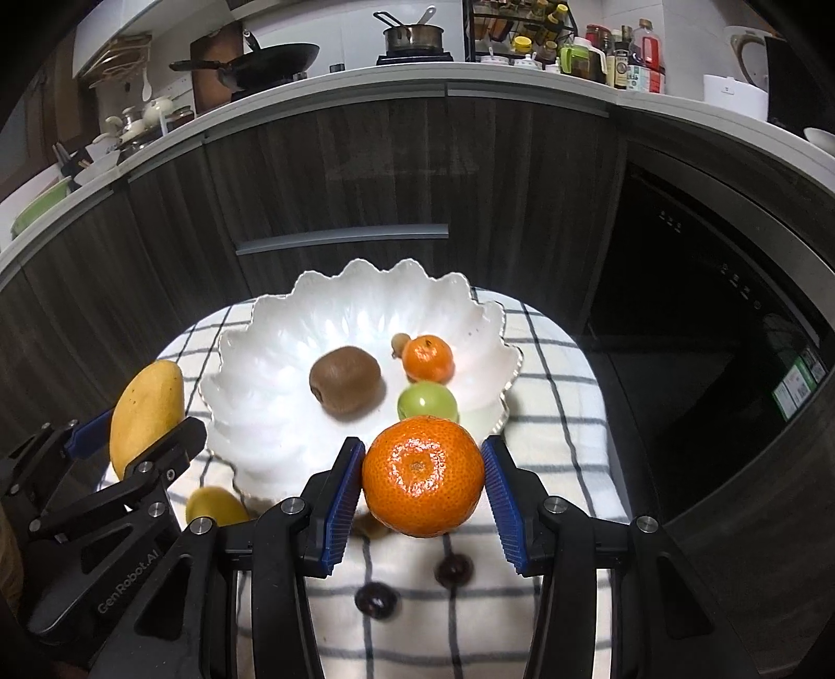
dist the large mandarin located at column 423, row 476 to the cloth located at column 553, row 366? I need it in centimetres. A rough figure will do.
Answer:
approx. 27 centimeters
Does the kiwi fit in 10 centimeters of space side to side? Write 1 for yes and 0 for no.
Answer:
1
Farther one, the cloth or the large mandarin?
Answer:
the cloth
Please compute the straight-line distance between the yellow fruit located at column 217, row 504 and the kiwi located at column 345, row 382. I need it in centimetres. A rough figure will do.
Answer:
approx. 15 centimeters
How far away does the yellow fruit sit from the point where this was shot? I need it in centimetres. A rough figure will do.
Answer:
approx. 19 centimeters
